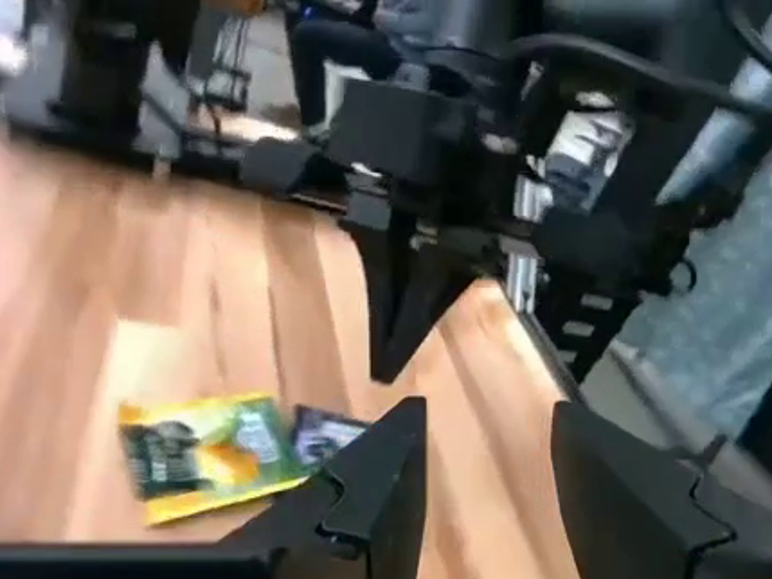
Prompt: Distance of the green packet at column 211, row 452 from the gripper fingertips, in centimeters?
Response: 21.3

